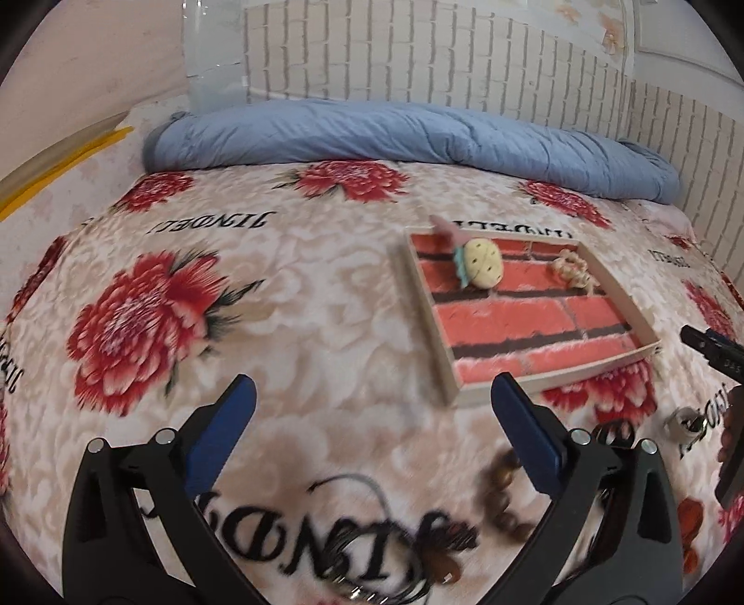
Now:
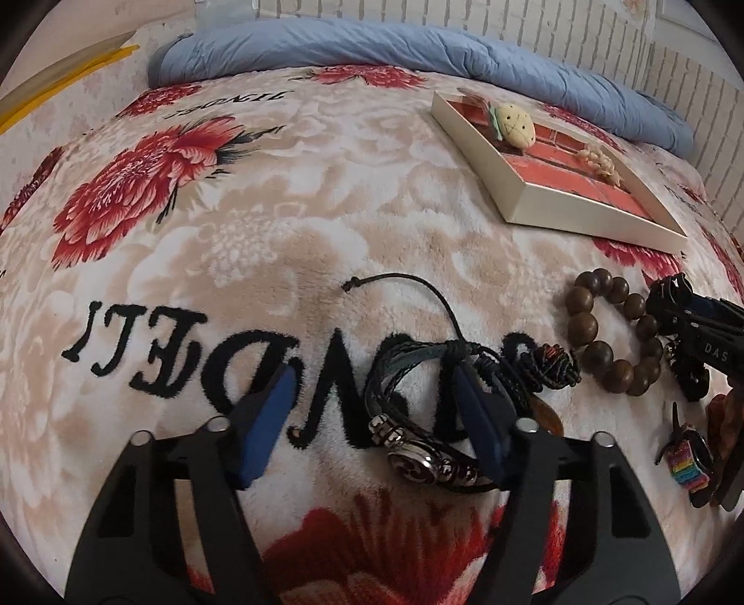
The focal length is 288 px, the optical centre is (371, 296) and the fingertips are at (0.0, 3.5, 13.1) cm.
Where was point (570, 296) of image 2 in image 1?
[495, 470]
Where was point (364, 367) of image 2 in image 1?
[323, 539]
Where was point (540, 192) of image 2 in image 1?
[476, 389]
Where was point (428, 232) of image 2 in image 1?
[375, 432]
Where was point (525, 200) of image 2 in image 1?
[462, 395]
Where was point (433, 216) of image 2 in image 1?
[382, 413]
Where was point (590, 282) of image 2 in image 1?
[514, 459]
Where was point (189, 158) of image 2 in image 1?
[181, 317]
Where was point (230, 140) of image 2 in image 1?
[216, 301]
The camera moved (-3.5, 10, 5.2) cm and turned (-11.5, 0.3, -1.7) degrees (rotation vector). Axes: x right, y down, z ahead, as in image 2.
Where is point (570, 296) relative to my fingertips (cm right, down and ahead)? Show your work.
Same point in image 1: (495, 470)
Lens distortion: too large to triangulate
Estimated depth: about 14.5 cm
Right of the camera: about 12.1 cm
Down from the camera: about 0.0 cm
From the fingertips = (right, down, depth) - fingertips = (12.1, 0.0, 14.5) - (0.0, 3.5, 13.1) = (12.1, -3.5, 1.4) cm
Between the fingers? no
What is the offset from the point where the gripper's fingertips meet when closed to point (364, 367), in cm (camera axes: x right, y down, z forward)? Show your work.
Same point in image 1: (323, 539)
Lens distortion: too large to triangulate
Estimated depth: about 12.0 cm
Right of the camera = (x - centre x) * depth / focal length = (364 - 371) * 12.0 / 288 = -0.3 cm
Down from the camera = (y - centre y) * depth / focal length = (367 - 296) * 12.0 / 288 = 3.0 cm
From the fingertips = (right, down, depth) - fingertips = (-0.3, 3.0, 12.0) - (0.0, 3.5, 13.1) = (-0.3, -0.5, -1.1) cm
Between the fingers? yes
